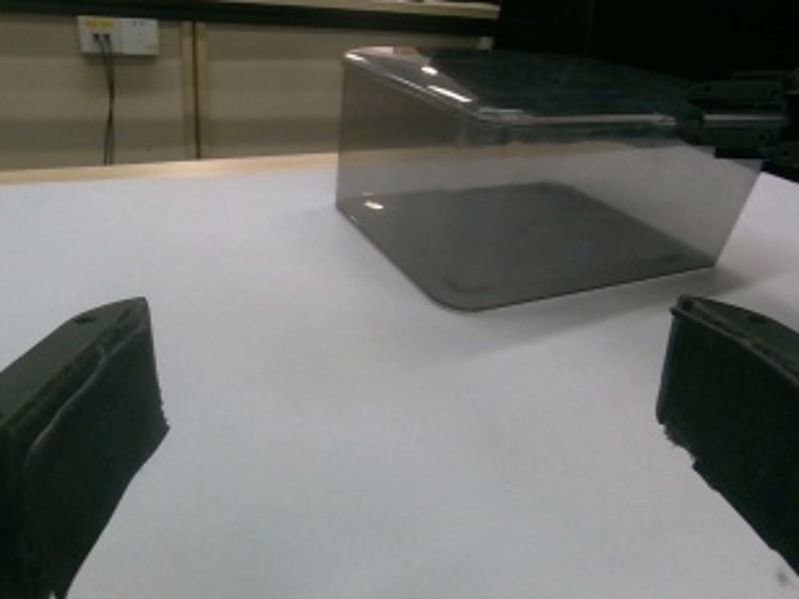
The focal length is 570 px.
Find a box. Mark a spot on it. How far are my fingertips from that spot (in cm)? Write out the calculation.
Where the fingertips would meet: at (397, 324), depth ≈ 11.4 cm
Box: at (527, 188), depth ≈ 26.6 cm
Forward = object depth - fingertip depth = 26.6 - 11.4 = 15.2 cm
Right of the fingertips ≈ 7.4 cm
Down from the fingertips ≈ -5.4 cm
Distance = √(forward² + right² + down²) = √(15.2² + 7.4² + (-5.4)²) = 17.7 cm
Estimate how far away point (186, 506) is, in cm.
18.1
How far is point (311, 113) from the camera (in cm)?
164.2
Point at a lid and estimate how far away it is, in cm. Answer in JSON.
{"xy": [508, 87], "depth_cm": 30.0}
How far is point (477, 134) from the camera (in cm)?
25.1
